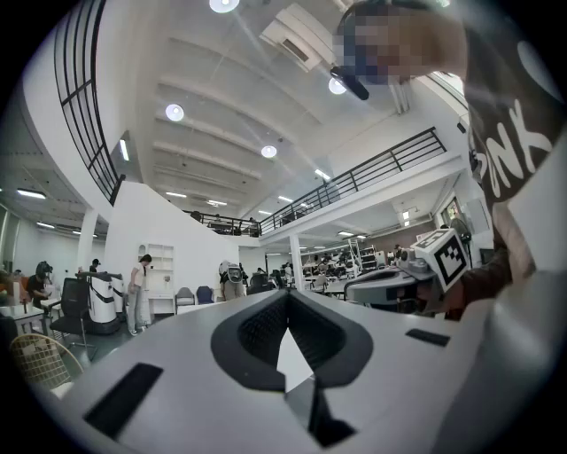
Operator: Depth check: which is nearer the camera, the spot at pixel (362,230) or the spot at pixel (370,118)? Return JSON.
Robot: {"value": "spot at pixel (370,118)"}
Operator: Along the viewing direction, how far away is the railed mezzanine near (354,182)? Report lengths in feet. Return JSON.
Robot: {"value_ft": 11.1}
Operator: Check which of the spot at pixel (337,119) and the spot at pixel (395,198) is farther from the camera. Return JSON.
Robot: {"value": "spot at pixel (337,119)"}
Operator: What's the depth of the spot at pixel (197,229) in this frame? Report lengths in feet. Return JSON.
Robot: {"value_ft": 11.8}
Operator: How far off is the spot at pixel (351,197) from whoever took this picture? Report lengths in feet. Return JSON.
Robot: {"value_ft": 10.8}
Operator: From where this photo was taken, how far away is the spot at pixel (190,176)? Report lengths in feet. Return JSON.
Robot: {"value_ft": 18.8}
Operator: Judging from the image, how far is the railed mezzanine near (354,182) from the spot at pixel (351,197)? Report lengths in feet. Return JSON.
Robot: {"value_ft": 1.7}
